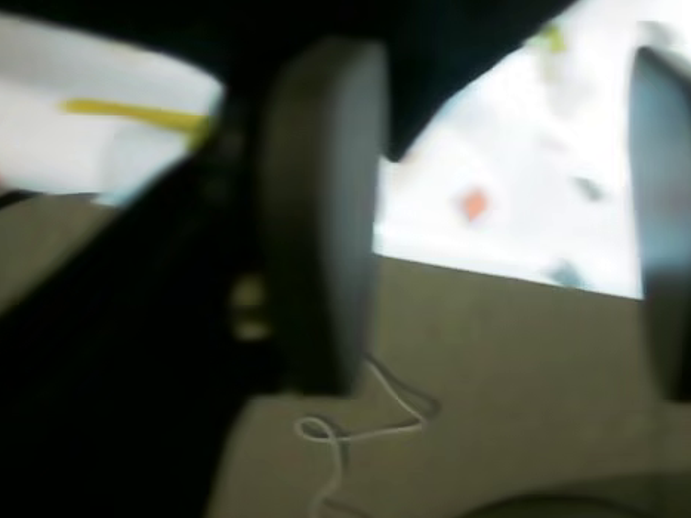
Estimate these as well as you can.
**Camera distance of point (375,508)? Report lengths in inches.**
55.6 inches.

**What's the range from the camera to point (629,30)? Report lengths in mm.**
151 millimeters.

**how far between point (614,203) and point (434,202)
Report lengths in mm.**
40 millimeters.

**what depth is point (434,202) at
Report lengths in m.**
0.171 meters.

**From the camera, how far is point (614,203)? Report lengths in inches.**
6.8 inches.

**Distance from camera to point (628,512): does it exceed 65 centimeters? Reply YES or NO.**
YES.

